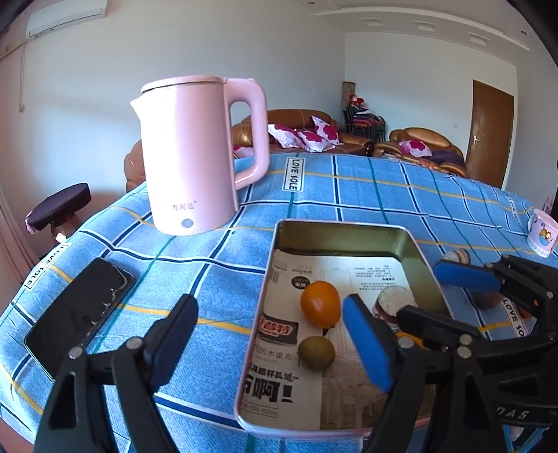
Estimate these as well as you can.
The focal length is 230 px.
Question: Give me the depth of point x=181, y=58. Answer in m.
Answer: 1.629 meters.

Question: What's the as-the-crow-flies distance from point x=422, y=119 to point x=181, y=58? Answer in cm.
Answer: 390.2 centimeters.

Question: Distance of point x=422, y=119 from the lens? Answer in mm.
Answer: 3144 millimeters.

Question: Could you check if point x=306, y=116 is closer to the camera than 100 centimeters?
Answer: No.

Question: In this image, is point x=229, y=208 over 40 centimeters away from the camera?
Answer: No.

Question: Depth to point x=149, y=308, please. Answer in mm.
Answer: 180 millimeters.

